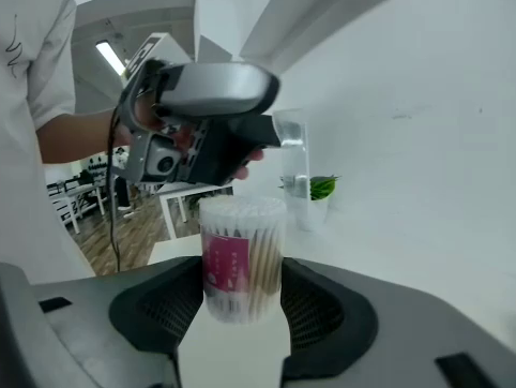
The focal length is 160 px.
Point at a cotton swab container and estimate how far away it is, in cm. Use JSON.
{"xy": [242, 229], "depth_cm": 7.5}
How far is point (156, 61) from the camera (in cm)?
10.2
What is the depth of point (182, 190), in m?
1.442
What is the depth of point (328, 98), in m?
0.460
